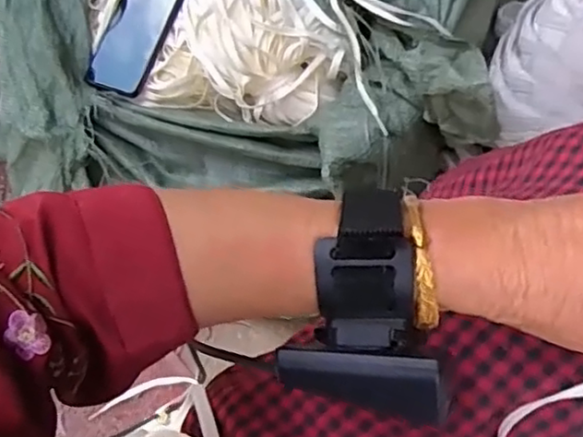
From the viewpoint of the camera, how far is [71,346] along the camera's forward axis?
256mm

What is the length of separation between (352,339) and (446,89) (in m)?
0.343

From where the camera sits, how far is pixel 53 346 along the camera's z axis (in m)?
0.241

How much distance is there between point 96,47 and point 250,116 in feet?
0.641

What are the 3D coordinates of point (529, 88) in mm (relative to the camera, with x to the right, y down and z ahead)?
(222, -125, 659)

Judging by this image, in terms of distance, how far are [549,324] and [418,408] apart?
0.199 ft

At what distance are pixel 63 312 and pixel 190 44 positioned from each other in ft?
1.592

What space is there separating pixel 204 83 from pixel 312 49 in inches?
4.83

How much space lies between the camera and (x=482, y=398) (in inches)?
12.83

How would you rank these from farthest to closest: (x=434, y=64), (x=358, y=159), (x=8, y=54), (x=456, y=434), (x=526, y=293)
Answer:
(x=8, y=54)
(x=358, y=159)
(x=434, y=64)
(x=456, y=434)
(x=526, y=293)

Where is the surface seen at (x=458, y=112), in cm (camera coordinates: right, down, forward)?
(14.0, -9.1, 58.2)

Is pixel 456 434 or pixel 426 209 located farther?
pixel 456 434

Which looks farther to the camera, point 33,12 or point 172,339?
point 33,12

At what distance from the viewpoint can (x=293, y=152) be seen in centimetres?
69.7

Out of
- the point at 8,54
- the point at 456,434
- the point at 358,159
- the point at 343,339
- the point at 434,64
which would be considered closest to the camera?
the point at 343,339

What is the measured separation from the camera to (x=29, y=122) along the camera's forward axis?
678 millimetres

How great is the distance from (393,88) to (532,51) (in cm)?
15.1

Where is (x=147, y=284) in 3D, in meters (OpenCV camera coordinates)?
(-0.057, 0.026, 0.251)

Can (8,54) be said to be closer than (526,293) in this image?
No

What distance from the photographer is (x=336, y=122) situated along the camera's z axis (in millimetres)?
635

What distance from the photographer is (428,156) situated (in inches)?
26.54

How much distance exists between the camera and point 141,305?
254 millimetres

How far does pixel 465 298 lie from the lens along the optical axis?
248 millimetres
